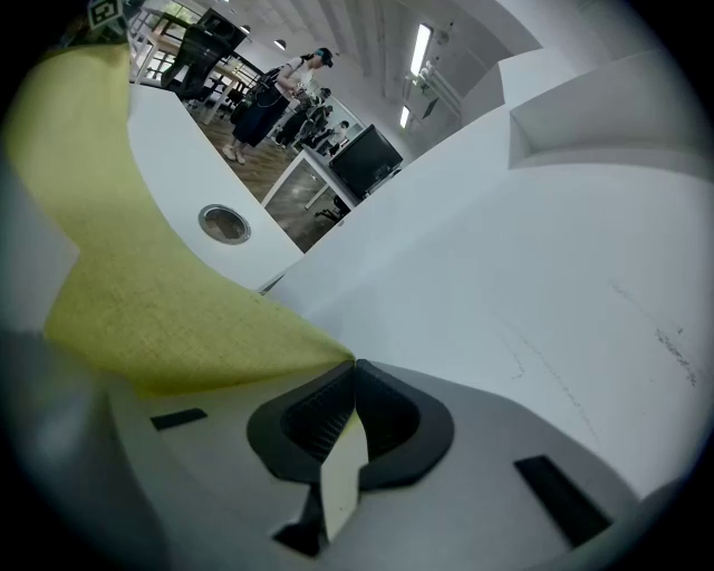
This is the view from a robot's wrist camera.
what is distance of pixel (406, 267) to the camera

Depth: 16.6 inches.

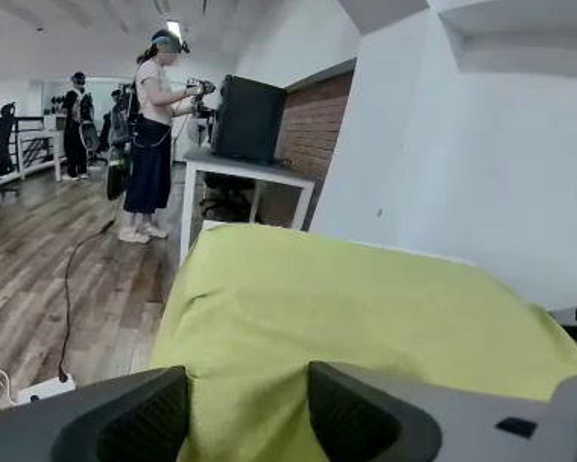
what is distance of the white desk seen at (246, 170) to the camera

Depth: 50.7 inches.

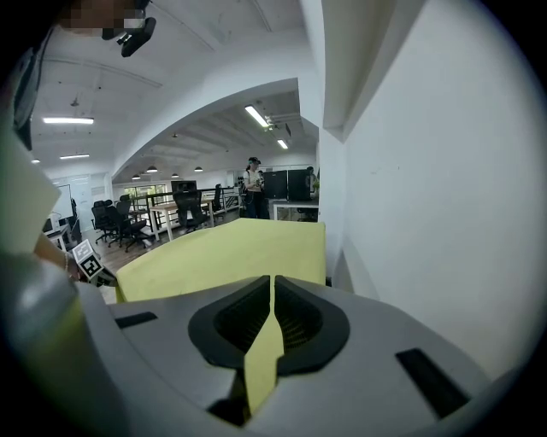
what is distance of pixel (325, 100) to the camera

Depth: 22.5 inches.

